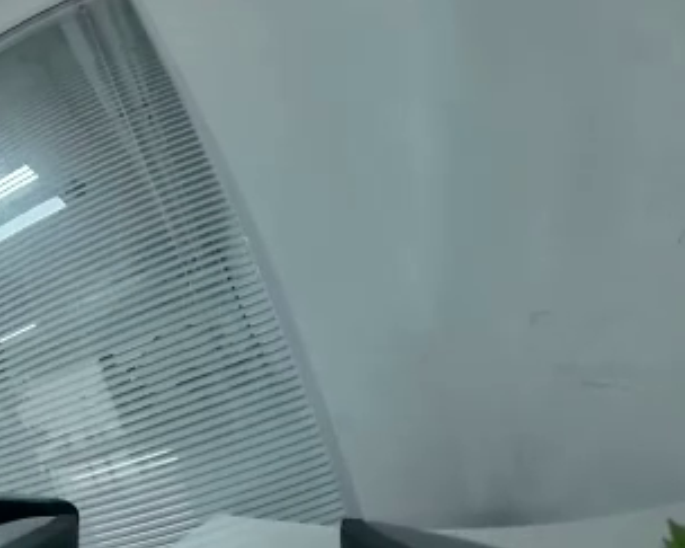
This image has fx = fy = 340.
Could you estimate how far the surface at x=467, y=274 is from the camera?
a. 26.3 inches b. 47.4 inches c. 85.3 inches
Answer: a
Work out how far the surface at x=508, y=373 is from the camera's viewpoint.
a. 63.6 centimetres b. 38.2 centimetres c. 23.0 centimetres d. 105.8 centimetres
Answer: a
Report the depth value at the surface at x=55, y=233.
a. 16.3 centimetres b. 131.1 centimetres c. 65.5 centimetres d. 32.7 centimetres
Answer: c
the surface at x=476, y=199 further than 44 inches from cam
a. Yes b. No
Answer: b
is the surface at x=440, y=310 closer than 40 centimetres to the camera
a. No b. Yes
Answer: a
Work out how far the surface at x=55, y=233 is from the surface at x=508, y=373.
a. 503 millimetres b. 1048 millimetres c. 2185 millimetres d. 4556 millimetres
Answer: b
